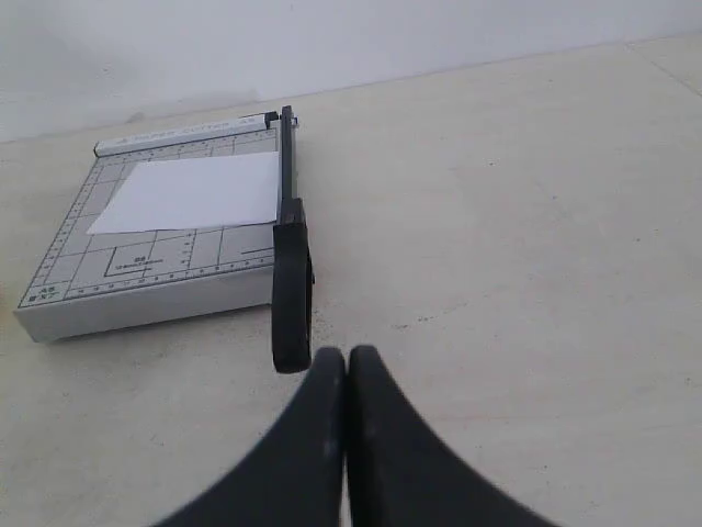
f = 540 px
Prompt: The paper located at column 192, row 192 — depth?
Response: 437 millimetres

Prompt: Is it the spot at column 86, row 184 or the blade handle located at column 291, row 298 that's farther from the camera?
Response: the spot at column 86, row 184

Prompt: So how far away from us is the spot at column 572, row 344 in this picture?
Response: 317 millimetres

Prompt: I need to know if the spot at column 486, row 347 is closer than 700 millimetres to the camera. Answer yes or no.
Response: yes

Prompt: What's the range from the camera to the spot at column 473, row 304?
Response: 352 millimetres

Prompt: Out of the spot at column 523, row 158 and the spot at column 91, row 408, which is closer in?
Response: the spot at column 91, row 408

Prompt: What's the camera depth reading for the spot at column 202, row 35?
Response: 598 millimetres

